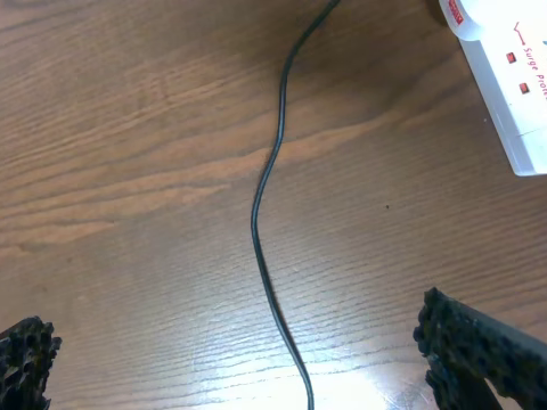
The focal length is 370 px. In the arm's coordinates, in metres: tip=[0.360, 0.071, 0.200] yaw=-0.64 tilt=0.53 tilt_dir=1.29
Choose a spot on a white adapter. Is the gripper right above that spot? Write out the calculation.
White adapter: at (523, 35)
Where the gripper would land: (273, 263)
Error right in the image: about 0.166 m
Error up in the image: about 0.155 m
Image right, in the arm's axes = (cos(yaw), sin(yaw)) = (cos(-0.64), sin(-0.64)) = (0.802, -0.597)
Image up, in the arm's axes = (-sin(yaw), cos(yaw)) = (0.597, 0.802)
Move = error right * image right + error up * image up = 0.166 * (0.802, -0.597) + 0.155 * (0.597, 0.802) = (0.226, 0.025) m
Target = tip + move = (0.360, 0.071) + (0.226, 0.025) = (0.586, 0.096) m
Distance to move = sqrt(0.226^2 + 0.025^2) = 0.227 m
Lined up (within 0.02 m)? 0.227 >= 0.02, so no
